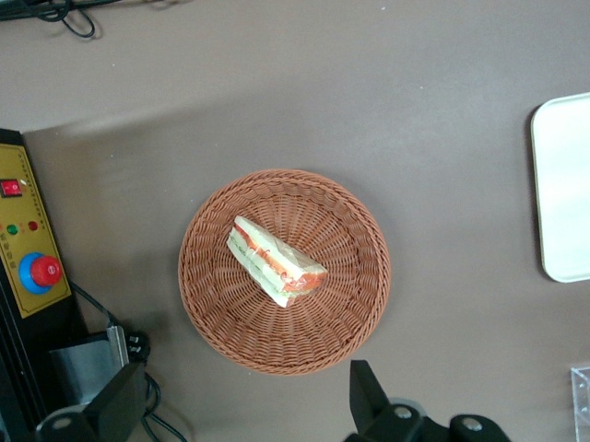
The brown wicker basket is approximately 0.291 m in width.
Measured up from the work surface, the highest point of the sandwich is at 0.127 m.
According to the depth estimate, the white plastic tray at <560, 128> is 0.496 m from the camera.
